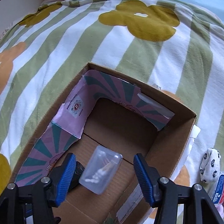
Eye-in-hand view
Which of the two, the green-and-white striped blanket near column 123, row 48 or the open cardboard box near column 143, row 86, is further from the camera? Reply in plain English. Of the two, the green-and-white striped blanket near column 123, row 48 and the open cardboard box near column 143, row 86, the farther is the green-and-white striped blanket.
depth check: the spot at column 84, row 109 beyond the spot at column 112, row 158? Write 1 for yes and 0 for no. 1
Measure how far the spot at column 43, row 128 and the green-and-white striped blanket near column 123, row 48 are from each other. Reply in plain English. The real-world distance between the spot at column 43, row 128 and the green-and-white striped blanket near column 123, row 48 is approximately 234 millimetres.
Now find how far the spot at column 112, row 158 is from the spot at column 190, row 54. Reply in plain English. Measured in 3D, the distance from the spot at column 190, row 54 to the spot at column 112, row 158 is 289 millimetres.
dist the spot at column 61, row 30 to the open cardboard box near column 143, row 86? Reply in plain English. A straight line from the spot at column 61, row 30 to the open cardboard box near column 143, row 86 would be 345 millimetres long.
